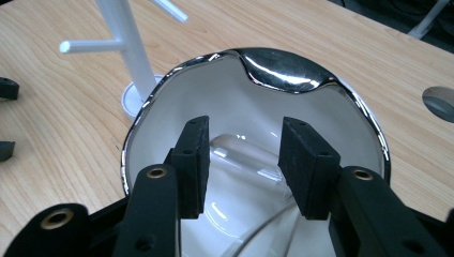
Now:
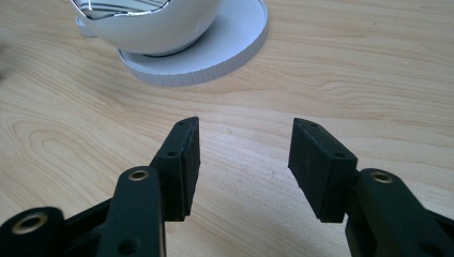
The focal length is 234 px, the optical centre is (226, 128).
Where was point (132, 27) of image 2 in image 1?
out of view
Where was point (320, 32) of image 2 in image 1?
out of view
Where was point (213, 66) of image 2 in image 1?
out of view
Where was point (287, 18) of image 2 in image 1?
hidden
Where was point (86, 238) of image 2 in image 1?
on the gripper
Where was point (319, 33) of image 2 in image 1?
out of view
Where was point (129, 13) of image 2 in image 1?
out of view
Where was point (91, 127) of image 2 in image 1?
out of view
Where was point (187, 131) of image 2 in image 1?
on the gripper
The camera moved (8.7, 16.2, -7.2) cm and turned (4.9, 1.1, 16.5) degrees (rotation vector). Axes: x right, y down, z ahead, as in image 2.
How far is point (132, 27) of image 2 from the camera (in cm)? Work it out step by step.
Same point in image 1: out of view, so can't triangulate
Estimated depth ≈ 17.5 cm
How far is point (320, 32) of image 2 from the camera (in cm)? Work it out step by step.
Same point in image 1: out of view, so can't triangulate
Estimated depth ≈ 23.5 cm
